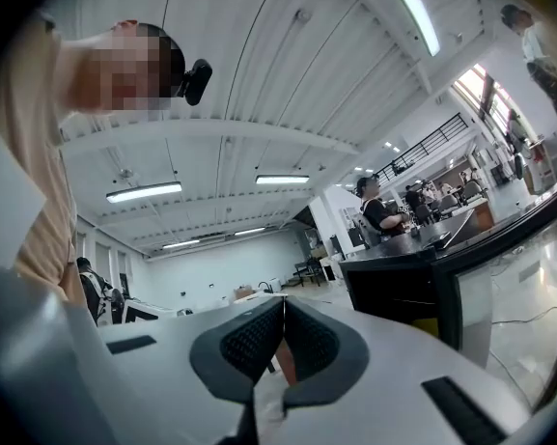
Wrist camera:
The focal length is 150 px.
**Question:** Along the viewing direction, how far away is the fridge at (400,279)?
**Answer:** About 0.39 meters.

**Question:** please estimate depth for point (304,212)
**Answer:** About 5.05 meters.

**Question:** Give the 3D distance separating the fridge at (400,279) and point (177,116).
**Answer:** About 2.32 meters.

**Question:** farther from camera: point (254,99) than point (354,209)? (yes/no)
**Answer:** No.

